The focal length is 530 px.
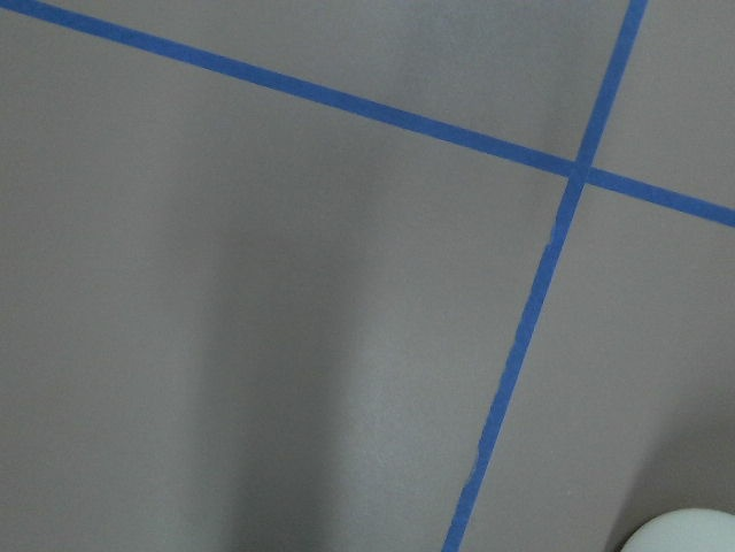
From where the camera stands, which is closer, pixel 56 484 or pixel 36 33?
pixel 36 33

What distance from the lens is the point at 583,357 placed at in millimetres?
327

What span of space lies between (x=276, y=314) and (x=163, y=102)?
146 millimetres

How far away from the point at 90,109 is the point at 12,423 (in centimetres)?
21.0

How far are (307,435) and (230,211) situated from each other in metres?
0.150

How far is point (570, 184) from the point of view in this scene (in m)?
0.318

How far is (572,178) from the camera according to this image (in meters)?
0.318

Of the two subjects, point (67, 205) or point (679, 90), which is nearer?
point (679, 90)

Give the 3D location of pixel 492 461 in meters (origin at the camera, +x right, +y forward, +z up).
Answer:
(0.078, 0.336, -0.119)

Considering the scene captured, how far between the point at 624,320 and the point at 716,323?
0.181 feet

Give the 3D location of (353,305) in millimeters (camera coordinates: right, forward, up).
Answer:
(-10, 330, -19)

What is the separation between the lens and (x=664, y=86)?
0.311m

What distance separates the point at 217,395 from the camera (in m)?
0.340

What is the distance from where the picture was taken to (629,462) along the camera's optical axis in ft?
1.090

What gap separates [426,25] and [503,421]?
24.5cm

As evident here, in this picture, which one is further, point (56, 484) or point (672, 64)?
point (56, 484)

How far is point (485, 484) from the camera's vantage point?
338 mm

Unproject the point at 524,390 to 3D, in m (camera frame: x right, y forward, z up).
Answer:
(0.097, 0.331, -0.072)

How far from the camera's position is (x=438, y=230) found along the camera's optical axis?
1.063ft

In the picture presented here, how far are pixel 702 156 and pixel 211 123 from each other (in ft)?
0.965

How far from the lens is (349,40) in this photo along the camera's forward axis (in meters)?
0.316
